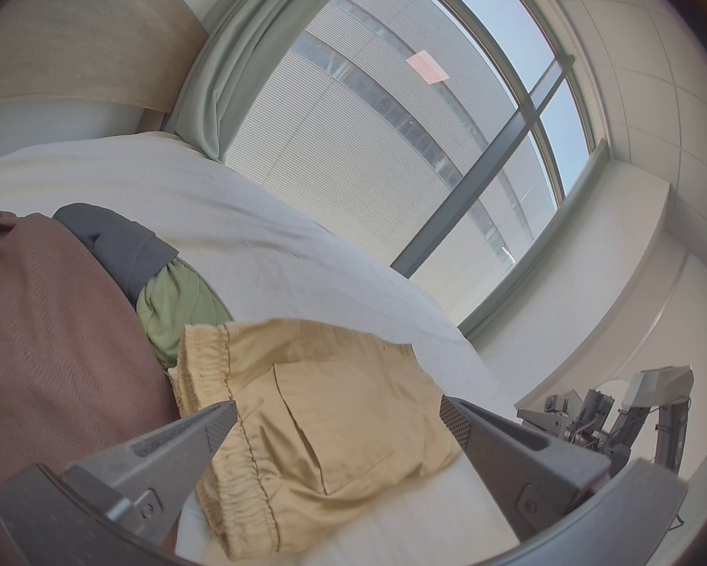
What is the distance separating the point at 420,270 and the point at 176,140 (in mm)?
1564

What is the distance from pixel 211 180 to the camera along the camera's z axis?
1.742 ft

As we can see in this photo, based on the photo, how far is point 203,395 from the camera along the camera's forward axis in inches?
4.32

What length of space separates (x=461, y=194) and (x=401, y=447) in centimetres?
149.4

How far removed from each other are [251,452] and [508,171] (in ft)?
6.355

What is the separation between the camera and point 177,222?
0.284 m

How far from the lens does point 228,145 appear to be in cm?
78.2

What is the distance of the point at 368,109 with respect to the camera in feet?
3.133

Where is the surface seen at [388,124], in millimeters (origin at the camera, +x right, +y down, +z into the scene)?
(203, -859, 1027)

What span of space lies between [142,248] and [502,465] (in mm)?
298

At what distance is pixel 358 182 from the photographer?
1.157m

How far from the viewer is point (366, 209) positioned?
1.263 metres

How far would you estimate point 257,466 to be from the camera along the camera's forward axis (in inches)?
4.01

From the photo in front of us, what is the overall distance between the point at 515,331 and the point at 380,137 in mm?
1866

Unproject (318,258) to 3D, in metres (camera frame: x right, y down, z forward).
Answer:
(-0.100, -0.072, 0.624)

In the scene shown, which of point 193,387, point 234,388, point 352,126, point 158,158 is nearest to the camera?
point 193,387

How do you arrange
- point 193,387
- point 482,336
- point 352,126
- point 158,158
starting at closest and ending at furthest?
point 193,387
point 158,158
point 352,126
point 482,336

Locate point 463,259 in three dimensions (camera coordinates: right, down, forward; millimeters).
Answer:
(853, -188, 1589)

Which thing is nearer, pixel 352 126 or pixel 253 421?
pixel 253 421

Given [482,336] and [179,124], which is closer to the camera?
[179,124]

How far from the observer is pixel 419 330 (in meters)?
0.725

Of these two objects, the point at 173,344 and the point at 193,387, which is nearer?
the point at 193,387

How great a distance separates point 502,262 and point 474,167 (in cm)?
89.3
